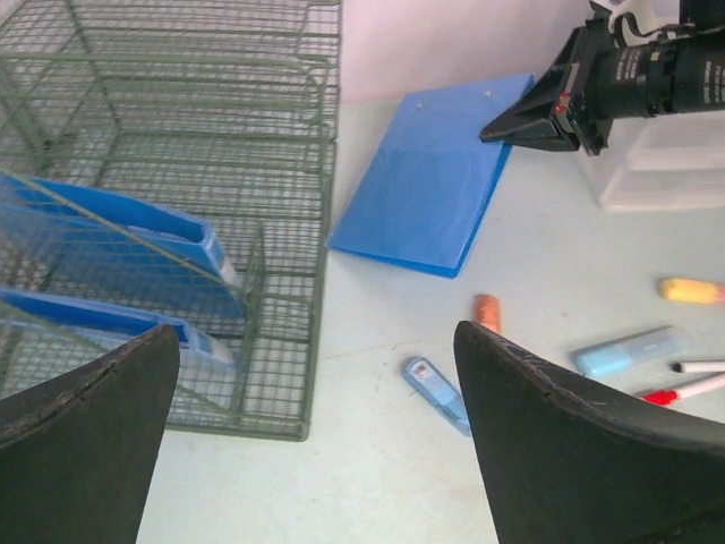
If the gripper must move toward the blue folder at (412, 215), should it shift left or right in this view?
Right
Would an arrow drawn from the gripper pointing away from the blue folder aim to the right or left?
Left
